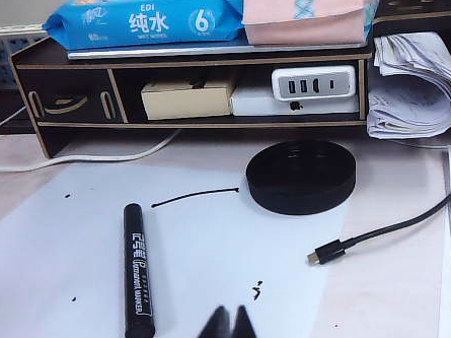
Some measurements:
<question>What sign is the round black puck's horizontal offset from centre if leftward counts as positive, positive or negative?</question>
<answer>negative</answer>
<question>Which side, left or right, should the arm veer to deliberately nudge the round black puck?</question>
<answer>right</answer>
